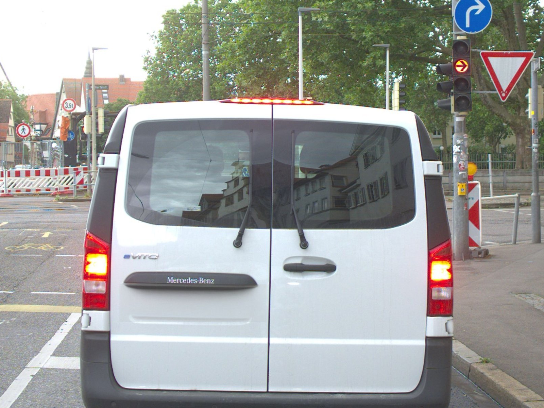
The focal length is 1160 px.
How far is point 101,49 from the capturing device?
40102 millimetres

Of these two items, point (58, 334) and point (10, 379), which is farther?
point (58, 334)

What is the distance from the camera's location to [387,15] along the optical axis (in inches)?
1658

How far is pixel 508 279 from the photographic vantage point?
15205 mm

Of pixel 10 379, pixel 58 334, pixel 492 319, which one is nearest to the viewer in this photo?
pixel 10 379

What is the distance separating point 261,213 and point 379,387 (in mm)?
998

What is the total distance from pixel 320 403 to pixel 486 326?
5.54m

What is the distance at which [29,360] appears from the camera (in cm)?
912

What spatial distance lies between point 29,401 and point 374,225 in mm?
3247

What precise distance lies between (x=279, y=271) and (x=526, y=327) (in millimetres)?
5863

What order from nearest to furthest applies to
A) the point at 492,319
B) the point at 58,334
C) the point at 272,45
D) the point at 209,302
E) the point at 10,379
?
the point at 209,302 < the point at 10,379 < the point at 58,334 < the point at 492,319 < the point at 272,45

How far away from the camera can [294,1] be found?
46469 millimetres

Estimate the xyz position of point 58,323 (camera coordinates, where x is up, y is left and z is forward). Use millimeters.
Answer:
(-1142, 2056, 11206)

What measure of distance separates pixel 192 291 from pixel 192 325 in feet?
0.52

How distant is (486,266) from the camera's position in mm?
16934

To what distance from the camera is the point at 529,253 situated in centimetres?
1919

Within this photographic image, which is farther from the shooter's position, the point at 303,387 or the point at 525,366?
the point at 525,366

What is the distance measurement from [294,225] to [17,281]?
966 centimetres

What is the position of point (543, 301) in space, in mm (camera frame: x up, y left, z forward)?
(-1071, -3009, 12979)

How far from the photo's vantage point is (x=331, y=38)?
46.5 meters

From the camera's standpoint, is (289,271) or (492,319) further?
(492,319)

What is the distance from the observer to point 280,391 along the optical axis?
5.45m

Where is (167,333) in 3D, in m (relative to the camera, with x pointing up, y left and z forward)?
(-0.60, 0.49, 5.44)
